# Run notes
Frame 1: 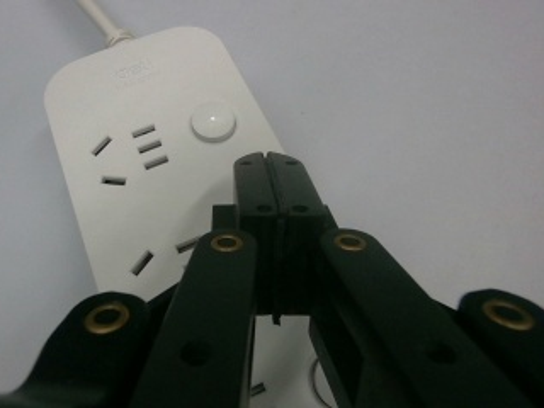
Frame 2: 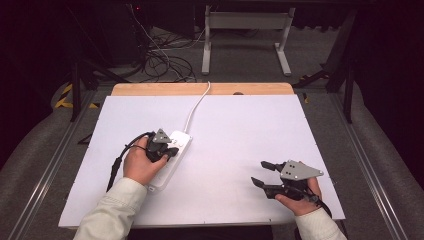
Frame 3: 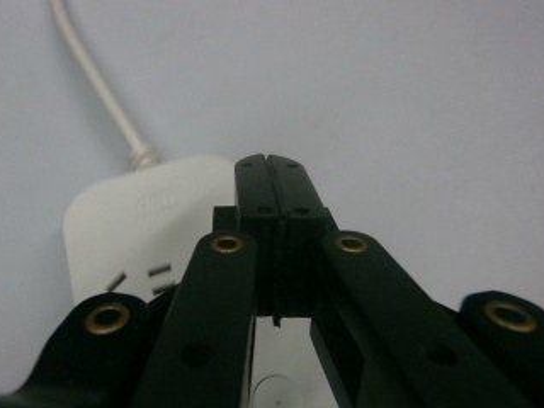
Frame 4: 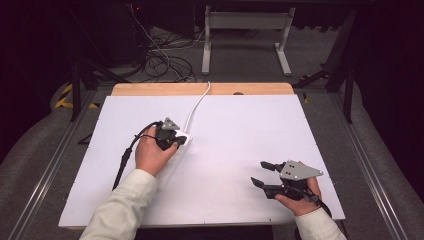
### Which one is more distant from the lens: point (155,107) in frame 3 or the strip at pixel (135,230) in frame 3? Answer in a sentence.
Point (155,107) in frame 3 is deeper.

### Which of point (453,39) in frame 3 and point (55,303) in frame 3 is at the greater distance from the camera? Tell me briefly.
Point (453,39) in frame 3, by depth.

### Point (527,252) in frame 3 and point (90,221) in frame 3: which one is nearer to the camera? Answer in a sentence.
Point (90,221) in frame 3 is closer.

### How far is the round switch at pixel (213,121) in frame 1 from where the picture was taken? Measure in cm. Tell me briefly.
Roughly 12.3 cm.

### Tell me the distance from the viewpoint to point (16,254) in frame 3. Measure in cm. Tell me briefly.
Close to 13.8 cm.

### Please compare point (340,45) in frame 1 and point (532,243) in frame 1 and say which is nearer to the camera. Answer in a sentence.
It looks like point (532,243) in frame 1 is nearer.

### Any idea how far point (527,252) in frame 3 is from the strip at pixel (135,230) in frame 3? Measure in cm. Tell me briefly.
Estimated: 15.2 cm.

